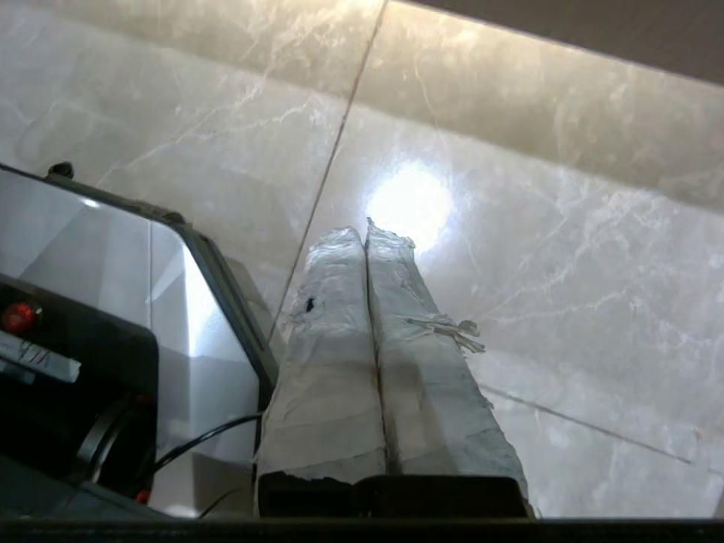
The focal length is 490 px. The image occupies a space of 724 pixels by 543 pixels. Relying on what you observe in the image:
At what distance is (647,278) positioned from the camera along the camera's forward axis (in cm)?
59.4

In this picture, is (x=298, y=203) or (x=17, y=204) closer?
(x=17, y=204)

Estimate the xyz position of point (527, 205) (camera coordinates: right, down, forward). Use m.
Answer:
(0.198, -0.080, 0.602)

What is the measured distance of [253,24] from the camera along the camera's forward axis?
62.4cm

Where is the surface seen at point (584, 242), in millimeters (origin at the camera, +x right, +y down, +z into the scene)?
(262, -35, 598)

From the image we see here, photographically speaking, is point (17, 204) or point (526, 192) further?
point (526, 192)

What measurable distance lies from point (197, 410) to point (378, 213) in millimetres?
334

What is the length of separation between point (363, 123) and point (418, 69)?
94mm

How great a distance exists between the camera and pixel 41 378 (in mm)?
397

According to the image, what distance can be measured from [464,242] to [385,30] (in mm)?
285

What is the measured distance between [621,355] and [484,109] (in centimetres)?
33.6

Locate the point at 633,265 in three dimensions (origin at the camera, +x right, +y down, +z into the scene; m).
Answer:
(0.317, -0.007, 0.595)

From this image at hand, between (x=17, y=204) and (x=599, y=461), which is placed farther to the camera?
(x=599, y=461)

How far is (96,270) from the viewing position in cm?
39.0

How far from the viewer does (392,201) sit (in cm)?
61.2

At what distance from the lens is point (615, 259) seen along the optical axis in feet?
1.955

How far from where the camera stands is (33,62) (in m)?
0.643

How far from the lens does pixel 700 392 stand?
0.592 meters

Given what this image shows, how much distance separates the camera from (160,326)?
1.269 ft

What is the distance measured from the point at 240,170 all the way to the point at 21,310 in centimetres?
31.6

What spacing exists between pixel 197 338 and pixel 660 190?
21.51 inches
